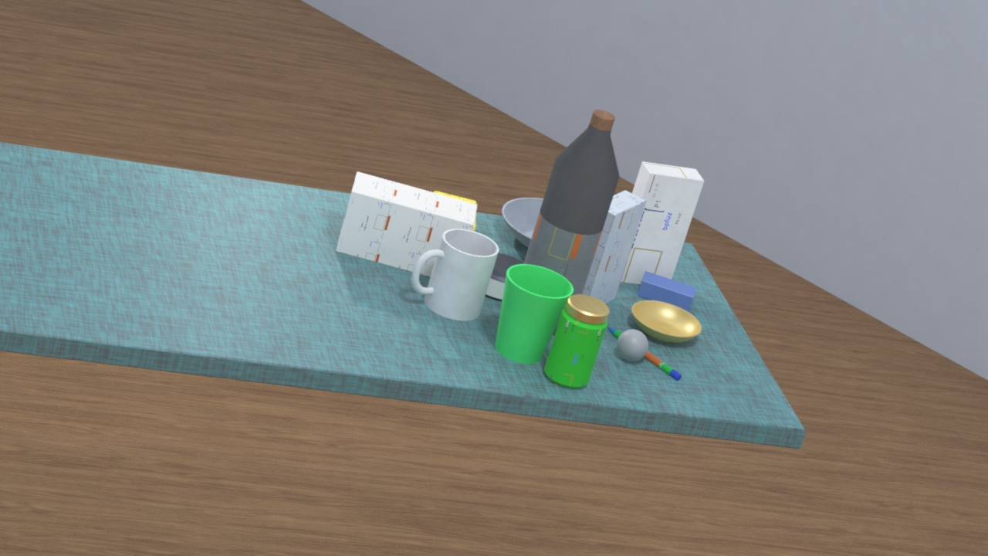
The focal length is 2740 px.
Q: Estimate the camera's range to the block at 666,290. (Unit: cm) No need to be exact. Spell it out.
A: Three hundred eighty-eight centimetres.
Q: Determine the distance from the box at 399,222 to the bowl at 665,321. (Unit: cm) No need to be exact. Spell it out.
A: Forty centimetres.
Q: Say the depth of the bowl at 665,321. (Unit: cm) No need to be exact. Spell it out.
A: Three hundred eighty-two centimetres.
